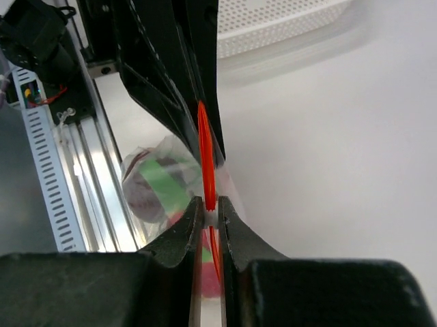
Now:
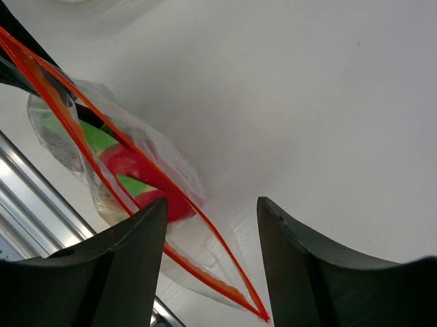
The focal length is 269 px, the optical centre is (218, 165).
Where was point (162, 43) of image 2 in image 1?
[268, 107]
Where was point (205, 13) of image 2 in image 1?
[314, 93]
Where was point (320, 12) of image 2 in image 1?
[424, 120]
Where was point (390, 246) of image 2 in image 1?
out of view
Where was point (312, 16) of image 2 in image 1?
[414, 122]
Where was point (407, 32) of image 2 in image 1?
out of view
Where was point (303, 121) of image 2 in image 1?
[383, 216]
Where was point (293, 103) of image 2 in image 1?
[377, 195]
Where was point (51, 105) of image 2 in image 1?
moved
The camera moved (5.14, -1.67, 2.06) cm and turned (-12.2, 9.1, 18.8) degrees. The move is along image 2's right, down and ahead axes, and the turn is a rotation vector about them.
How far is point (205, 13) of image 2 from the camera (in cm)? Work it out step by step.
In image 1: (314, 93)
Lens distortion: small
With the camera's turn undone = (314, 93) rotated by (12.2, -9.1, -18.8) degrees = (236, 9)
Shift in x = 236 - 205 = 31 px
Pixels from centre = 236 - 218 = 18 px
Depth = (focal length * move right - pixels from centre * move ahead) / shift = (269 * 5.14 - 18 * 2.06) / 31 = (1382.66 - 37.08) / 31 = 1345.58 / 31 = 43.4 cm
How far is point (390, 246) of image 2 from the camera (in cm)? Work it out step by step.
In image 1: out of view, so can't triangulate
Estimated depth: about 42.9 cm
